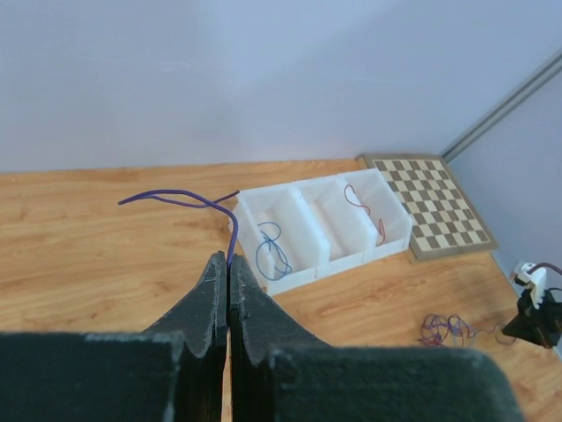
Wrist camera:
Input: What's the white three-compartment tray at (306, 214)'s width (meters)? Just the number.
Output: 0.184
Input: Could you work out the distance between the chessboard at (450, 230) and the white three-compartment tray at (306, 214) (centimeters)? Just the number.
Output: 43.1
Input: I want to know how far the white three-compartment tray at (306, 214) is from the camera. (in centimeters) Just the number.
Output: 69.3
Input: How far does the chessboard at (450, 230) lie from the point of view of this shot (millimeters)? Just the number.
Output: 895
